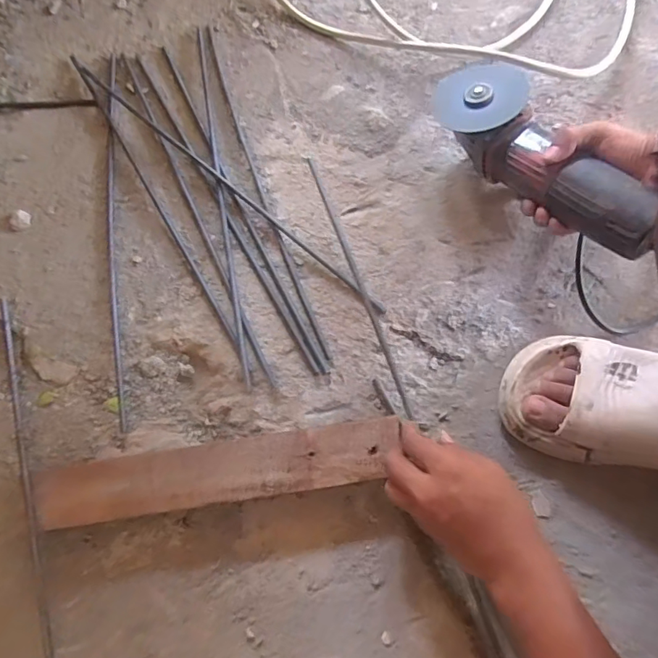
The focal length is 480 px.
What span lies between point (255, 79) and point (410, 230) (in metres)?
0.280

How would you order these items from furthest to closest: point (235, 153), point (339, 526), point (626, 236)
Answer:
point (235, 153), point (339, 526), point (626, 236)

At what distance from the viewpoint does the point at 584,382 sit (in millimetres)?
451

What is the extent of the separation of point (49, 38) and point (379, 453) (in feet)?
2.210

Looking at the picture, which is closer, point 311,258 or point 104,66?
point 311,258

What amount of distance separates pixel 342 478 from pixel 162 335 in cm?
24.8

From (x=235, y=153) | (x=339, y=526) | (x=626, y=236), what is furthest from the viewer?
(x=235, y=153)

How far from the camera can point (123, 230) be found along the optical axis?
0.561m

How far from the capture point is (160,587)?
0.468 metres

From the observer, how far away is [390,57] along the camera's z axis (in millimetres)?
599

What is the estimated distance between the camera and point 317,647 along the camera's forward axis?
452mm

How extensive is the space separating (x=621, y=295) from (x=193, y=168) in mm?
502

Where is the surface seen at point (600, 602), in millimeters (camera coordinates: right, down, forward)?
(254, 256, 451)

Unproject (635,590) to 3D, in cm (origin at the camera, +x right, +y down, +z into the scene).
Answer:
(28.6, 24.4, 45.1)

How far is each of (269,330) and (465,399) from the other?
221 mm

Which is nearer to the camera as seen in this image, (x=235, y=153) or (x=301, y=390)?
(x=301, y=390)

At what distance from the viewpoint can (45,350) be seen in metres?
0.532

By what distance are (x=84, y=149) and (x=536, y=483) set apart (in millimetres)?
633

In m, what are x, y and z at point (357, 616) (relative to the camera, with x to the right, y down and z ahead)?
(0.027, 0.272, 0.455)

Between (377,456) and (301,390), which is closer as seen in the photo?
(377,456)

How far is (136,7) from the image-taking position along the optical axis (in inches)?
25.28

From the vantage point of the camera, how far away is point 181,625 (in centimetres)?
46.1

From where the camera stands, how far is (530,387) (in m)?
0.478
